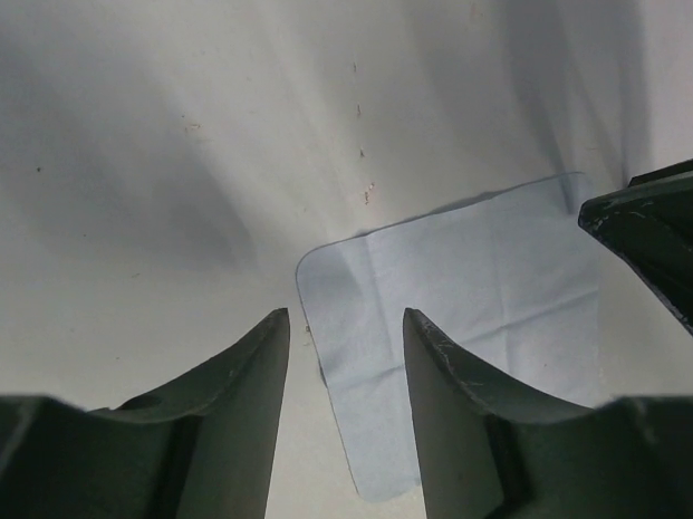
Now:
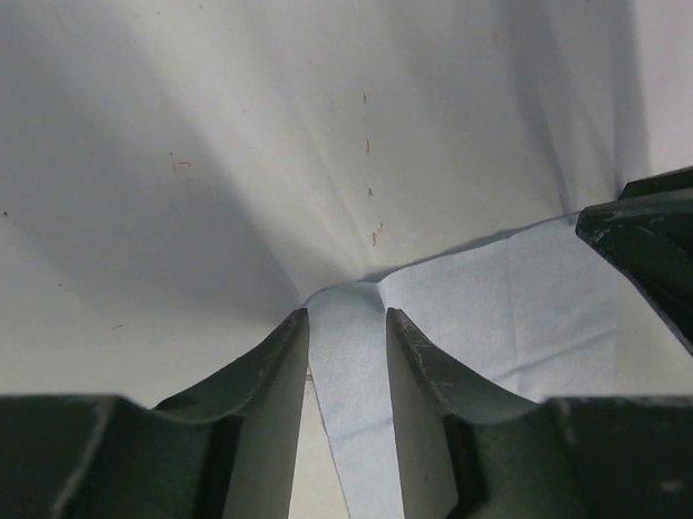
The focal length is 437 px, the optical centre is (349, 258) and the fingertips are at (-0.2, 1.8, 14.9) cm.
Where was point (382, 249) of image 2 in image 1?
[373, 207]
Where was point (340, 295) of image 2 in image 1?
[335, 252]
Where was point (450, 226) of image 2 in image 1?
[437, 186]
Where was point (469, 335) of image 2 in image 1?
[457, 292]
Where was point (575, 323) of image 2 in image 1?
[558, 283]
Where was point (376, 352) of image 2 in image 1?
[369, 306]
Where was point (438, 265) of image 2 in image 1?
[425, 223]
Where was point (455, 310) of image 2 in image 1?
[443, 268]
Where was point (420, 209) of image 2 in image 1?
[408, 170]
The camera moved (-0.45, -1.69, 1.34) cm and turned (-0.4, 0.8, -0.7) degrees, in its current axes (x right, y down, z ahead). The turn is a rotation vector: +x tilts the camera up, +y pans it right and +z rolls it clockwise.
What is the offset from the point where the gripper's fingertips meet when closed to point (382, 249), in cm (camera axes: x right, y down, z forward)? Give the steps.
Match in image 1: (373, 207)
Lens distortion: small
Corrected for the turn = (373, 207) rotated by (0.4, -0.8, 0.7) degrees = (368, 204)
Shift in y = 204 - 249 = -45 px
Pixels from centre = 204 - 258 = -54 px
Depth = (focal length * move down - pixels from centre * move ahead) / shift = (437 * (-1.69) - (-54) * 1.34) / (-45) = (-738.53 - (-72.36)) / (-45) = -666.17 / (-45) = 14.8 cm
Right of the camera = (x - centre x) * depth / focal length = (382 - 349) * 14.8 / 437 = 1.1 cm
Down from the camera = (y - centre y) * depth / focal length = (249 - 258) * 14.8 / 437 = -0.3 cm
Offset = (right, down, depth) - fingertips = (1.1, -0.3, 14.8) - (-0.2, 1.8, 14.9) = (1.3, -2.1, -0.1) cm
Would the fingertips close on that exact spot? maybe
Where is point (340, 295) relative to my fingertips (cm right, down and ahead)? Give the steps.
Match in image 1: (335, 252)
Lens distortion: small
Corrected for the turn = (335, 252) rotated by (0.4, -0.8, 0.7) degrees = (329, 249)
Shift in y = 249 - 295 = -46 px
Pixels from centre = 249 - 258 = -9 px
Depth = (focal length * move down - pixels from centre * move ahead) / shift = (437 * (-1.69) - (-9) * 1.34) / (-46) = (-738.53 - (-12.06)) / (-46) = -726.47 / (-46) = 15.8 cm
Right of the camera = (x - centre x) * depth / focal length = (340 - 349) * 15.8 / 437 = -0.3 cm
Down from the camera = (y - centre y) * depth / focal length = (295 - 258) * 15.8 / 437 = 1.3 cm
Offset = (right, down, depth) - fingertips = (-0.3, 1.3, 15.8) - (-0.2, 1.8, 14.9) = (-0.1, -0.5, 0.9) cm
Would the fingertips close on that exact spot? maybe
